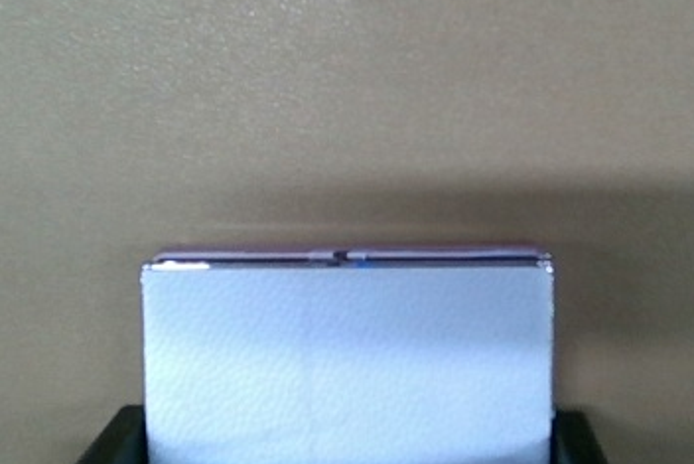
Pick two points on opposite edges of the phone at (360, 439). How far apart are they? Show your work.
Real size ≈ 7.1 cm
Edge pixels: (148, 439), (549, 439)
Size in pixels = 549 − 148 = 401 px
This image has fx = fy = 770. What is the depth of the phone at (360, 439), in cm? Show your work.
Distance from the camera = focal length × real size ÷ size in pixels = 770 × 7.1 ÷ 401 = 13.6 cm
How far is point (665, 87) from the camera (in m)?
0.145
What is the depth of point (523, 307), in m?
0.134
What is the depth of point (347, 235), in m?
0.147
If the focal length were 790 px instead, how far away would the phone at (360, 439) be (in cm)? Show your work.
Distance from the camera = focal length × real size ÷ size in pixels = 790 × 7.1 ÷ 401 = 14.0 cm
